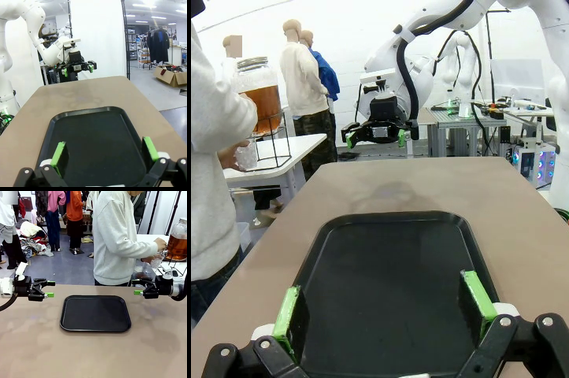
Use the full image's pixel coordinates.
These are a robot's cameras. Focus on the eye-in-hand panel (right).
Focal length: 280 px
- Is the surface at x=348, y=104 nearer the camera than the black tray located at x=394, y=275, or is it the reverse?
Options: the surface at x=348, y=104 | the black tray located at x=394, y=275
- the black tray located at x=394, y=275
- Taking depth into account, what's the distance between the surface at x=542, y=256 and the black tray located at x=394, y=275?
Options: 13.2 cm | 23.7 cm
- 23.7 cm
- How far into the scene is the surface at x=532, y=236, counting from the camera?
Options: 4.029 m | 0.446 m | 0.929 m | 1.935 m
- 0.446 m
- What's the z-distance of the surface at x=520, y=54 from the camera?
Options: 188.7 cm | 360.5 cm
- 360.5 cm
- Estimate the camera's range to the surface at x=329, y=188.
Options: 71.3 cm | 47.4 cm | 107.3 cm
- 71.3 cm
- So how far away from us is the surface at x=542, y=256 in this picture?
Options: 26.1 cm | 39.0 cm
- 39.0 cm
